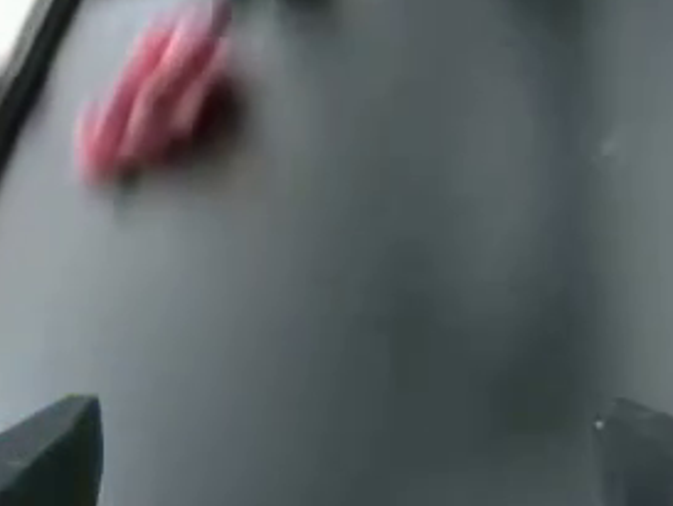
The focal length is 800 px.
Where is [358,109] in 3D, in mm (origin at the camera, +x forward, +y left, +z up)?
(463, -12, 81)

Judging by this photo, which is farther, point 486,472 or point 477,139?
point 477,139

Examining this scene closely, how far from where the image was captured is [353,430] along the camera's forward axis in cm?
35.4

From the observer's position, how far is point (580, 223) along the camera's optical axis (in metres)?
0.375

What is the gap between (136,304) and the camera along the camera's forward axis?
44.0 cm

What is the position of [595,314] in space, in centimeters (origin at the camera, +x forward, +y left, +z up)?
(34.8, -10.9, -2.7)

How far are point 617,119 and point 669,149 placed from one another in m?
0.031

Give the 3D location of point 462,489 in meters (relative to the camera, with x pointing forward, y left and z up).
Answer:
(0.324, -0.050, -0.096)

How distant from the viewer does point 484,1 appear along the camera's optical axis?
0.477 metres

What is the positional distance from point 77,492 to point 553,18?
418 millimetres

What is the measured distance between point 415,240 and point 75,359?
197 mm

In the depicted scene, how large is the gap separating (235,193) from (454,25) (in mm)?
160

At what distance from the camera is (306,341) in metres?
0.388

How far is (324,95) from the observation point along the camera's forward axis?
47.9cm

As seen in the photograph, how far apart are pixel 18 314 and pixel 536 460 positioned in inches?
12.23

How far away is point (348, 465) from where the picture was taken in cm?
34.6

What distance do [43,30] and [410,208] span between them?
14.41 inches

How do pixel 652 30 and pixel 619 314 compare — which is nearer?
pixel 619 314

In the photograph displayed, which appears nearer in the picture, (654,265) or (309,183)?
(654,265)

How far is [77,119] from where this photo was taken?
1.810 feet

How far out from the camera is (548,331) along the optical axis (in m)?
0.350
